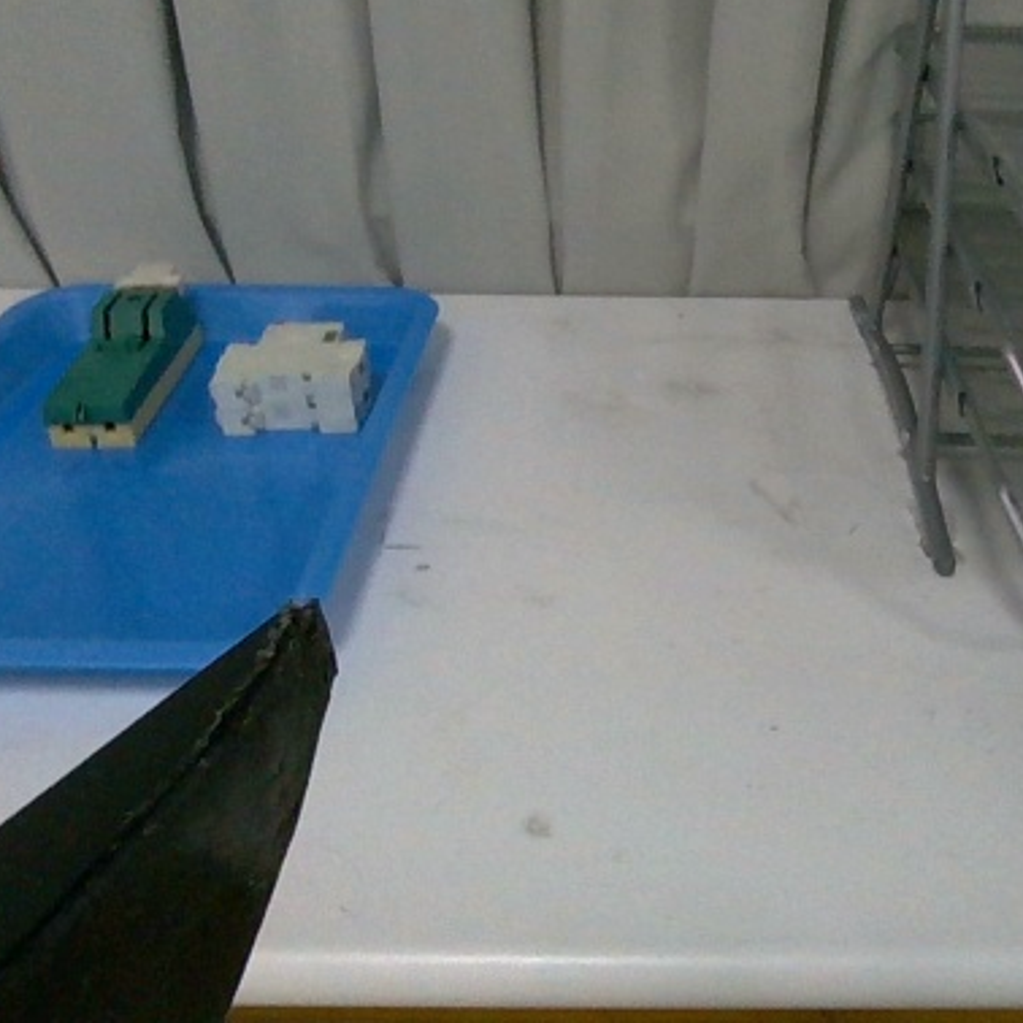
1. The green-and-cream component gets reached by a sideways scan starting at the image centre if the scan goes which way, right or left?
Left
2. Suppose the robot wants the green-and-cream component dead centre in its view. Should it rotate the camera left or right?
Left
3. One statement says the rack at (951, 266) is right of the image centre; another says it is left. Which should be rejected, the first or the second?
The second
